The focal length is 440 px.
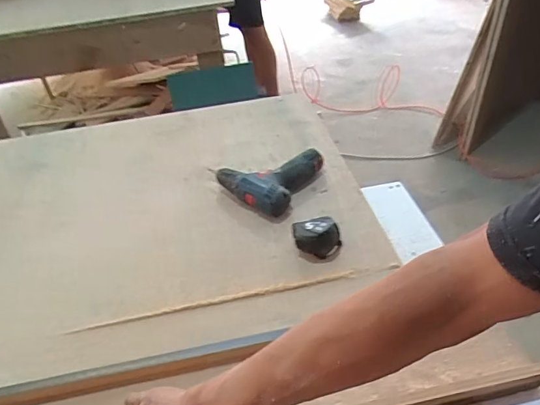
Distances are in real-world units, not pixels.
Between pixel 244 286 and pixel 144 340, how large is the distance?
0.171 meters

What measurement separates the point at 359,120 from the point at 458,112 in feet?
1.962

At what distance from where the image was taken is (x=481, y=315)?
0.316m

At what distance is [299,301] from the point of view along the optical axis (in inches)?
26.69

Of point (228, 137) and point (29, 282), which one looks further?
point (228, 137)

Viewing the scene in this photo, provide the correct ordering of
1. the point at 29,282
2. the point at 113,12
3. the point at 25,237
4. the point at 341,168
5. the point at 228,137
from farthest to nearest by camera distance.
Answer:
the point at 113,12 → the point at 228,137 → the point at 341,168 → the point at 25,237 → the point at 29,282

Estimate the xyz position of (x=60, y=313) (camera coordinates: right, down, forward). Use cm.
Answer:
(-32.2, 17.2, 68.3)

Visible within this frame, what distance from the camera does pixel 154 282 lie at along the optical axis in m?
0.726

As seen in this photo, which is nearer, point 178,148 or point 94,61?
point 178,148

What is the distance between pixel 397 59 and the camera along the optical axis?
2692 mm

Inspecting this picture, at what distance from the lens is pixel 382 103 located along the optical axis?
2584mm

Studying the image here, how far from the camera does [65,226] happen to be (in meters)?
0.825

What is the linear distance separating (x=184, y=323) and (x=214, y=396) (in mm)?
273

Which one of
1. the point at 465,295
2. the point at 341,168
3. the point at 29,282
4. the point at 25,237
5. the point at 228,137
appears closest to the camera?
the point at 465,295

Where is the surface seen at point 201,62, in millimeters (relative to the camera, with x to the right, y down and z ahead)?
(-298, -610, 1995)

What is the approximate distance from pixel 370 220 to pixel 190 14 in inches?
56.19

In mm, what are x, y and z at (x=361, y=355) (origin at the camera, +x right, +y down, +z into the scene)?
(73, 121, 344)

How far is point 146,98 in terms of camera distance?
2529 millimetres

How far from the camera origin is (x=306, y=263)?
0.734 meters

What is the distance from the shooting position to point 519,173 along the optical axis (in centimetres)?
204.4

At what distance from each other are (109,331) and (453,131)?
199.5 cm

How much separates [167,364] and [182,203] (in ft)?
1.197
